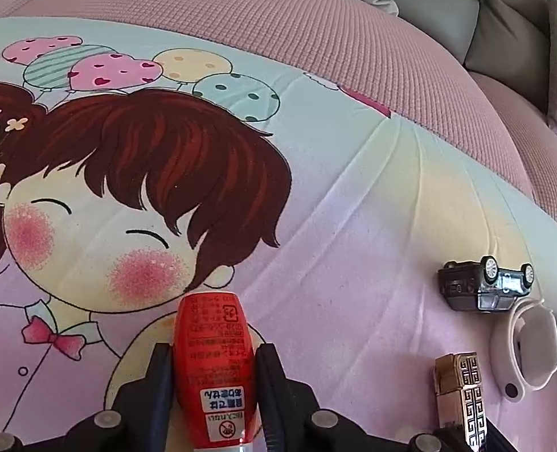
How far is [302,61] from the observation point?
31.7cm

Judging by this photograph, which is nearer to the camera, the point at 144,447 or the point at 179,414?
the point at 144,447

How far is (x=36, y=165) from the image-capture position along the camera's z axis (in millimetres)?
140

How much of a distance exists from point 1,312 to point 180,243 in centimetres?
8.2

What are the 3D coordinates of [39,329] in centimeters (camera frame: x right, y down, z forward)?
(-8.9, 3.8, 10.5)

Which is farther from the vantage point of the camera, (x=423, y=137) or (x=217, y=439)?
(x=423, y=137)

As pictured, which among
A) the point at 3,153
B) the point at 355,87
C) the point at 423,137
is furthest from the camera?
the point at 355,87

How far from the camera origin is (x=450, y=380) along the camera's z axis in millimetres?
132

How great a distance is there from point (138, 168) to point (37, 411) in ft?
0.386

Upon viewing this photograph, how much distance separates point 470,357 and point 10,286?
0.204 meters

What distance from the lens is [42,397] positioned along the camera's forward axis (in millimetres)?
92

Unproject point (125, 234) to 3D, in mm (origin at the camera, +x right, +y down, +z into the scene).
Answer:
(-64, 3, 137)

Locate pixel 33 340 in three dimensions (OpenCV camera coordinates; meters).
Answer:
(-0.091, 0.042, 0.102)

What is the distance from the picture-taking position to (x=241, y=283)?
0.466 feet

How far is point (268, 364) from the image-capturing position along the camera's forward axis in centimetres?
10.3

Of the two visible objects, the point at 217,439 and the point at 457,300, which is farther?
the point at 457,300

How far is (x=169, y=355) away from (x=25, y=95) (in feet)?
0.604

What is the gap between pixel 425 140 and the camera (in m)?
0.278

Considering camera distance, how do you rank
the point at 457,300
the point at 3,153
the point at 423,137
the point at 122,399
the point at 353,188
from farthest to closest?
1. the point at 423,137
2. the point at 353,188
3. the point at 457,300
4. the point at 3,153
5. the point at 122,399

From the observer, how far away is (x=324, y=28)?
0.388 m

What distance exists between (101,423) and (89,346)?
53mm

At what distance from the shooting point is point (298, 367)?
131 mm

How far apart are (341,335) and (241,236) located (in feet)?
0.202
